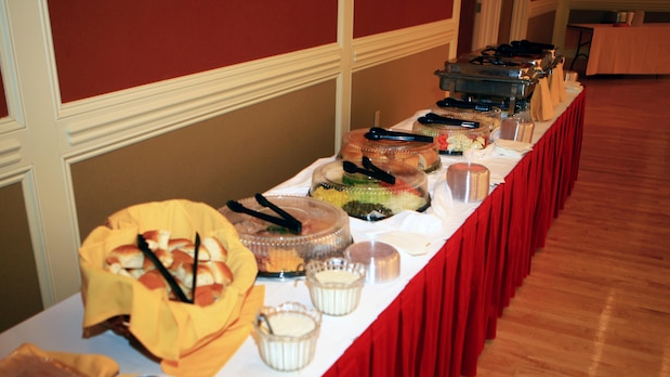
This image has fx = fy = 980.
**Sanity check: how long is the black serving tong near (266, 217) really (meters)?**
0.21

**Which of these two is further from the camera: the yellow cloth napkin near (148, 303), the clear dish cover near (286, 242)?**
clear dish cover

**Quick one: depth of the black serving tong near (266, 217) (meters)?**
2.64

